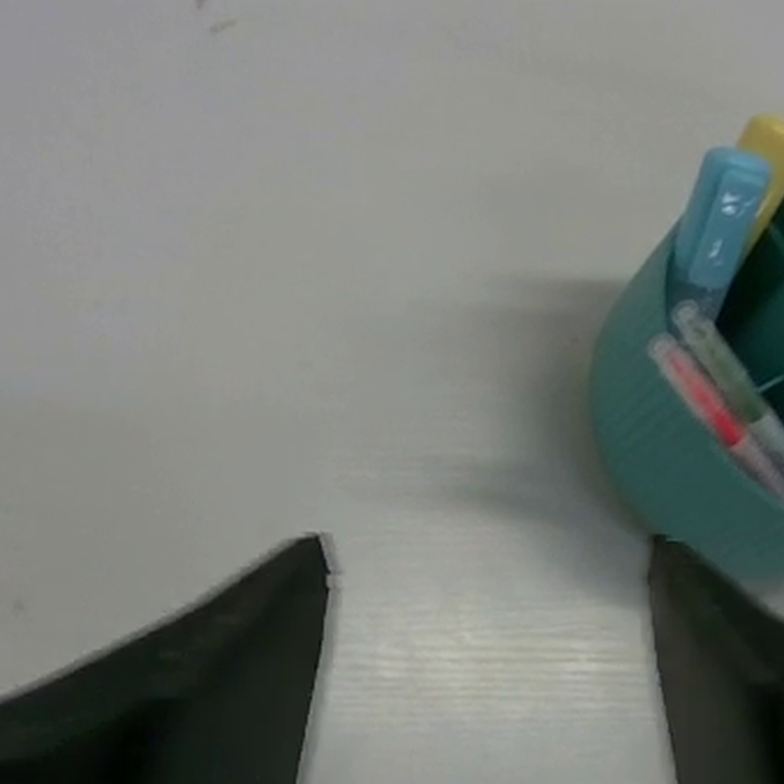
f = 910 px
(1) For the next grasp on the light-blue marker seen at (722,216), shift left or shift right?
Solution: Looks like right.
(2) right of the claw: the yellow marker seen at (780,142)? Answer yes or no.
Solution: yes
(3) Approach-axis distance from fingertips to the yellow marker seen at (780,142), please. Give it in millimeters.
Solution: 191 millimetres along the approach axis.
